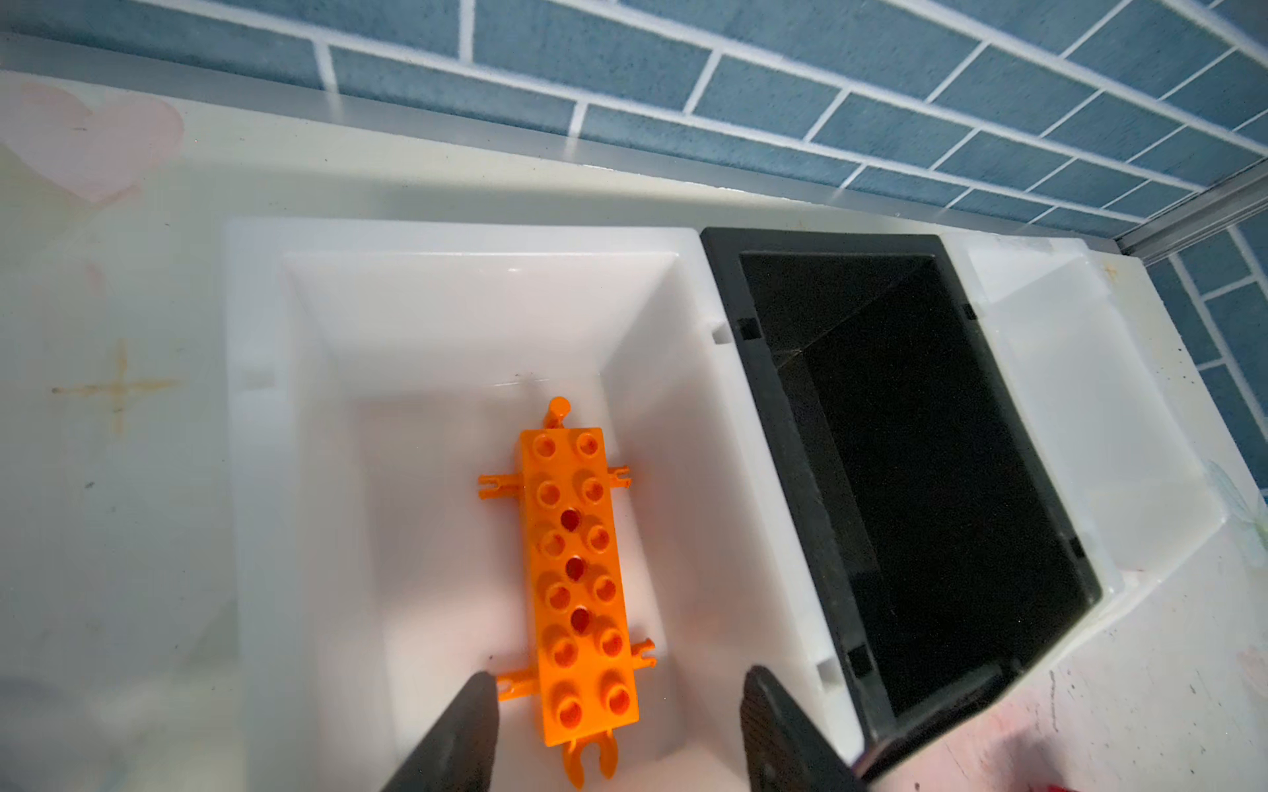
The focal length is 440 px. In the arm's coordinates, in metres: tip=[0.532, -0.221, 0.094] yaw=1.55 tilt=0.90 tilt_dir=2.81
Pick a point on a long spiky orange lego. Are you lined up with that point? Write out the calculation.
Long spiky orange lego: pixel (580, 576)
Spot straight below the gripper: (560, 654)
Offset right in the image ≈ 0.007 m
Offset up in the image ≈ 0.022 m
Image right, in the arm's axes = (cos(yaw), sin(yaw)) = (cos(1.55), sin(1.55)) = (0.021, 1.000)
Image up, in the arm's axes = (-sin(yaw), cos(yaw)) = (-1.000, 0.021)
Move = offset right × image right + offset up × image up = 0.007 × (0.021, 1.000) + 0.022 × (-1.000, 0.021) = (-0.022, 0.007) m
New position = tip + move = (0.532, -0.221) + (-0.022, 0.007) = (0.510, -0.214) m
Distance to move = √((-0.022)² + 0.007²) = 0.023 m
Lined up (within 0.02 m)? 0.023 ≥ 0.02, so no
